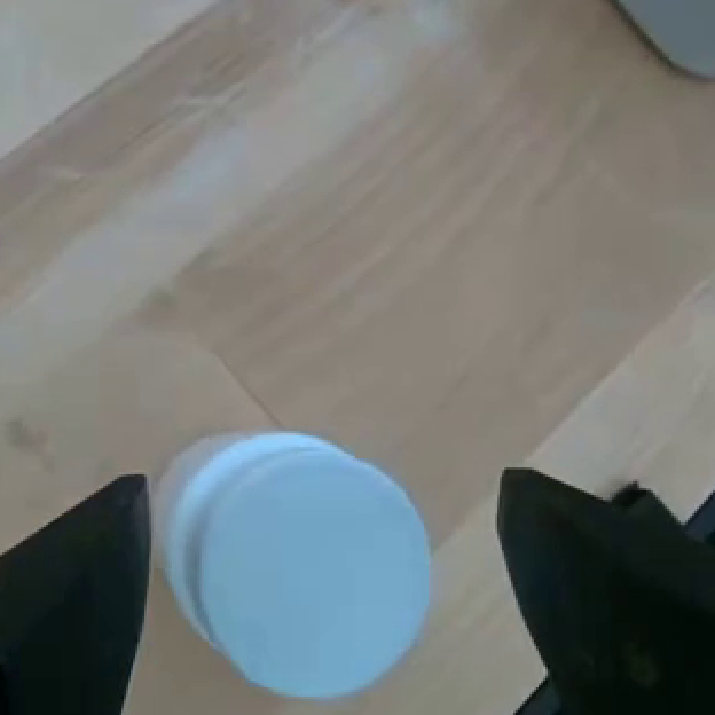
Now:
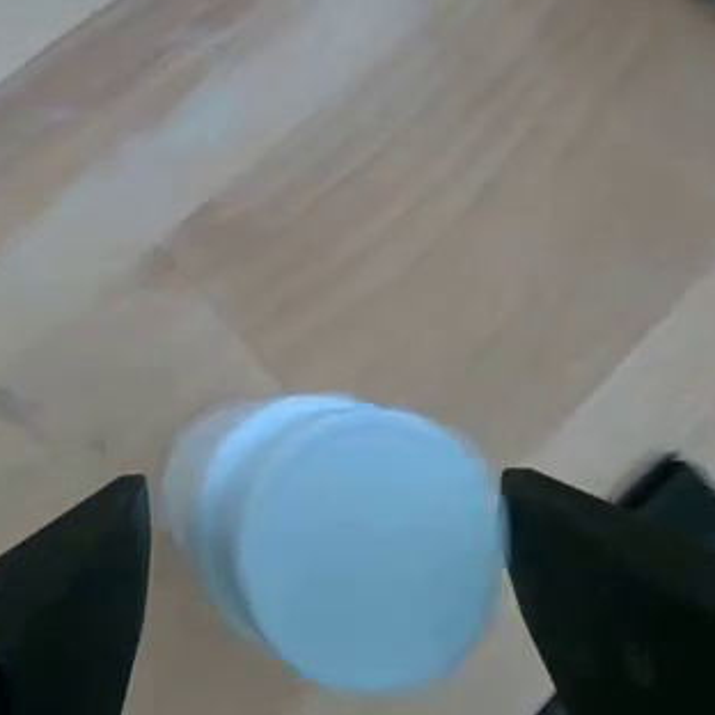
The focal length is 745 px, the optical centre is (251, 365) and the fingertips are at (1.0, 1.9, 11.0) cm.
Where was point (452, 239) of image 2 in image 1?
[432, 279]
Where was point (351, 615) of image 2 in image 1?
[308, 620]
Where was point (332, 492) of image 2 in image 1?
[293, 515]
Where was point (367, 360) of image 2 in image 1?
[350, 392]
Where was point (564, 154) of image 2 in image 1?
[539, 201]
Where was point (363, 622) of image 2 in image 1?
[318, 626]
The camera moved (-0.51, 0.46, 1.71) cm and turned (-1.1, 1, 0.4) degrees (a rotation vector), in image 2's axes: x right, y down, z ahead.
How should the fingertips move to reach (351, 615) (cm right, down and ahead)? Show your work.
Same point in image 1: (308, 620)
Lens distortion: small
Without the rotation = (308, 620) rotated by (1.1, -1, -0.4) degrees = (296, 603)
Disparity in x = 296 − 351 = -55 px
Pixels from centre = 296 − 251 = 45 px
Depth = (focal length × move right − pixels from centre × move ahead) / disparity = (745 × (-0.51) − 45 × 1.71) / (-55) = (-379.95 − 76.95) / (-55) = -456.9 / (-55) = 8.3 cm
Right of the camera = (x − centre x) × depth / focal length = (351 − 251) × 8.3 / 745 = 1.1 cm
Down from the camera = (y − centre y) × depth / focal length = (615 − 365) × 8.3 / 745 = 2.8 cm
Offset = (right, down, depth) − fingertips = (1.1, 2.8, 8.3) − (1.0, 1.9, 11.0) = (0.1, 0.9, -2.7) cm
Would the fingertips close on that exact spot? maybe
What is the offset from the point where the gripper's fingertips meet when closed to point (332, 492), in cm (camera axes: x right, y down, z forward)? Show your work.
Same point in image 1: (293, 515)
Lens distortion: small
Without the rotation = (293, 515) rotated by (1.1, -1, -0.4) degrees = (281, 500)
Disparity in x = 281 − 332 = -51 px
Pixels from centre = 281 − 251 = 30 px
Depth = (focal length × move right − pixels from centre × move ahead) / disparity = (745 × (-0.51) − 30 × 1.71) / (-51) = (-379.95 − 51.3) / (-51) = -431.25 / (-51) = 8.5 cm
Right of the camera = (x − centre x) × depth / focal length = (332 − 251) × 8.5 / 745 = 0.9 cm
Down from the camera = (y − centre y) × depth / focal length = (492 − 365) × 8.5 / 745 = 1.4 cm
Offset = (right, down, depth) − fingertips = (0.9, 1.4, 8.5) − (1.0, 1.9, 11.0) = (-0.1, -0.5, -2.5) cm
Would the fingertips close on that exact spot? maybe
